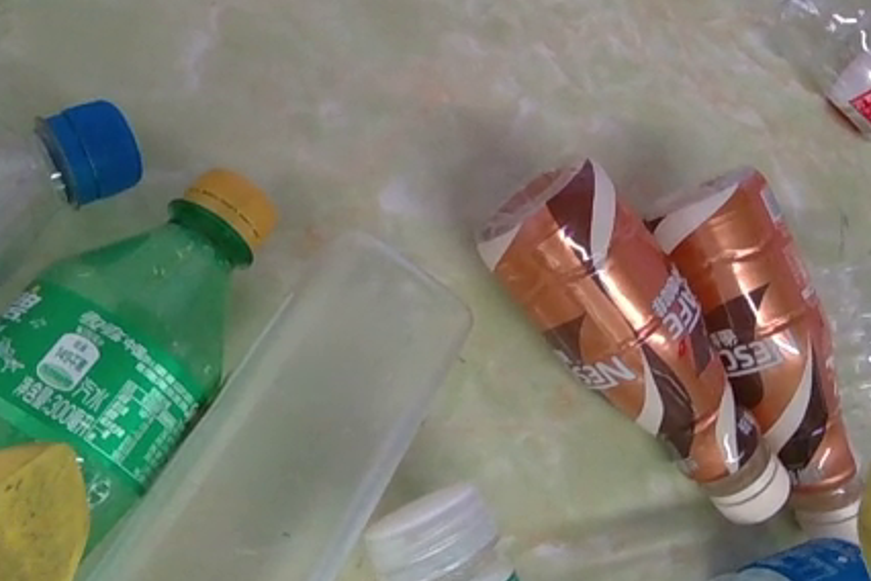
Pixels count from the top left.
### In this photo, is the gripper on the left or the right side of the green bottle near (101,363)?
right

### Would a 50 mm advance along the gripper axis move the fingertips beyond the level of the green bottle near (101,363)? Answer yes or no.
no

